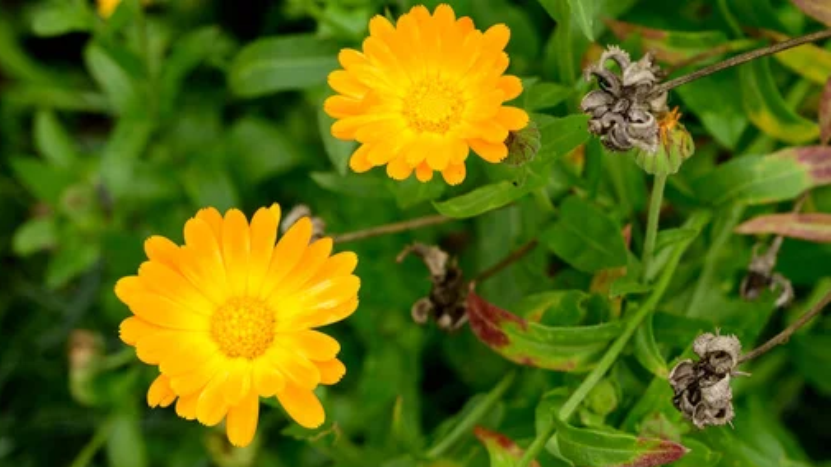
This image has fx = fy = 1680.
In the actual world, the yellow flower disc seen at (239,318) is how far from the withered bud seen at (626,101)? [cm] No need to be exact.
10 cm

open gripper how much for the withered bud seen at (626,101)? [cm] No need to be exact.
2 cm

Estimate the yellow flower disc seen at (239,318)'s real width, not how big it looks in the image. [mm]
54 mm

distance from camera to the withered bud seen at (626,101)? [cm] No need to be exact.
36 cm

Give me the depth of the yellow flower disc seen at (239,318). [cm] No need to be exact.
39 cm

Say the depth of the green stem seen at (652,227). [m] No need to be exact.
0.39 m

